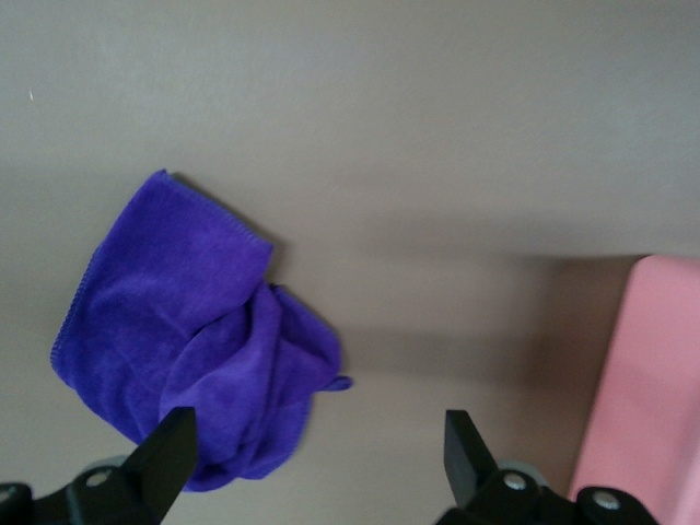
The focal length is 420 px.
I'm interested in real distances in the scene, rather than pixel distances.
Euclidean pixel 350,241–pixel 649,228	20 cm
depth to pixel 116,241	28 cm
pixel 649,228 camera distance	28 cm
